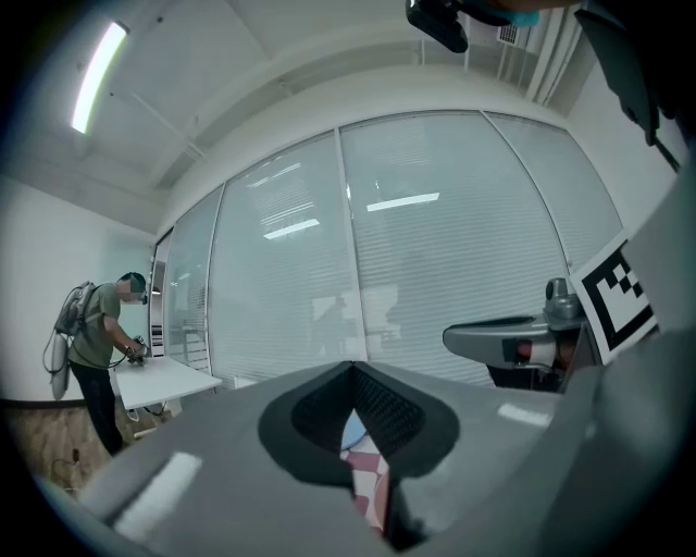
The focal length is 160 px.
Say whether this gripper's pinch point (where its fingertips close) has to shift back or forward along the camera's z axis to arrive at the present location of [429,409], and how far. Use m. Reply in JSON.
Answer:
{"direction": "back", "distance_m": 0.059}

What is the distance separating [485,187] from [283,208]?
3.486 ft

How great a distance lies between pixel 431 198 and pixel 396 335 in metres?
0.617

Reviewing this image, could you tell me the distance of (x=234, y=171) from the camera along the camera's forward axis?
3.627 feet

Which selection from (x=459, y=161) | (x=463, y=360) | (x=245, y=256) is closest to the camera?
(x=463, y=360)

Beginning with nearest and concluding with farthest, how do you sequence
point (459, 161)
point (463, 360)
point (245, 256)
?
1. point (463, 360)
2. point (459, 161)
3. point (245, 256)

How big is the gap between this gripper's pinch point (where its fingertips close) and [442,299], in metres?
0.591

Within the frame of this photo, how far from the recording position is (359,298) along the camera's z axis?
66.0 centimetres

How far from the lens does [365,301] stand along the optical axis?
26.10 inches

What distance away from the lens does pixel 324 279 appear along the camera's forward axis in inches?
28.44

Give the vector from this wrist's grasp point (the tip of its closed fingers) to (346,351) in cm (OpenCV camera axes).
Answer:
(-2.4, 24.2, 53.9)

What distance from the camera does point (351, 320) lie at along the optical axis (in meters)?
0.664

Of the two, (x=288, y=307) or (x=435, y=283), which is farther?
(x=288, y=307)

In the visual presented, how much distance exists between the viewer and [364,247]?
0.699 metres

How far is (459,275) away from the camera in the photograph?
1.906 ft

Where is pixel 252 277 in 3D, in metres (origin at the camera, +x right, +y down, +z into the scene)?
(-0.542, -0.016, 0.838)

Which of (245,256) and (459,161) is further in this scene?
(245,256)

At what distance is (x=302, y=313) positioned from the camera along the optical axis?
0.725 m

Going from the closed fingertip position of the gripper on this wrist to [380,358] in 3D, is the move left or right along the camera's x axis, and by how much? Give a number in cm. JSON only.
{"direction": "right", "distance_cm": 11.0}

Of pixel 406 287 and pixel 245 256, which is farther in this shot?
pixel 245 256

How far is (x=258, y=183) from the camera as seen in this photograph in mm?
975

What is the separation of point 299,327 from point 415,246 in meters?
0.622

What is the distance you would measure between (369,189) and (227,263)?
3.159 feet

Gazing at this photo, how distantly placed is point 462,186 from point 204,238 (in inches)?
69.40

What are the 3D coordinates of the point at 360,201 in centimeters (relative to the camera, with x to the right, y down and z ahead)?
(4.9, -37.9, 74.0)

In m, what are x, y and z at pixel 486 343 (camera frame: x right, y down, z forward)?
(0.123, 0.057, 0.118)

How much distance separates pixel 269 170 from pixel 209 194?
80.5 cm
